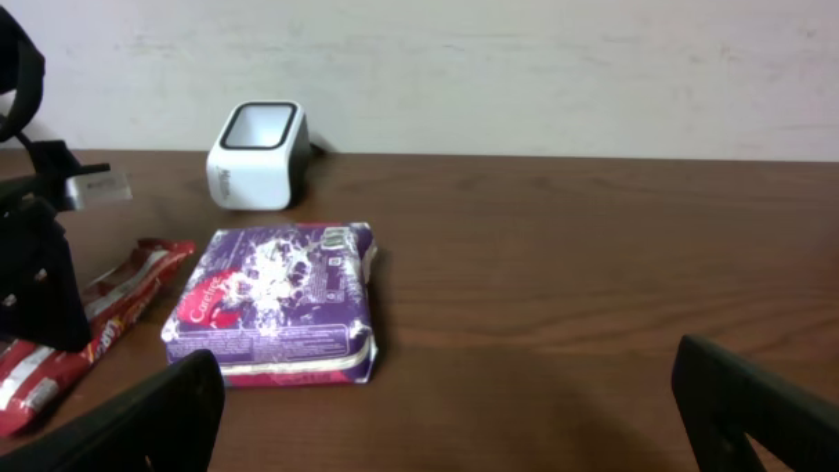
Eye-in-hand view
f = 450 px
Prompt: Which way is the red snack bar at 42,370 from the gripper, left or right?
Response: Should be left.

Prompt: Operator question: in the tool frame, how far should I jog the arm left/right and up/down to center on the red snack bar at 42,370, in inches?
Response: The gripper should go 9.6 in to the left and 4.9 in down.

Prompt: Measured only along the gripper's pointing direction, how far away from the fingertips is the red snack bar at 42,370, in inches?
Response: 5.3 in in the pointing direction.

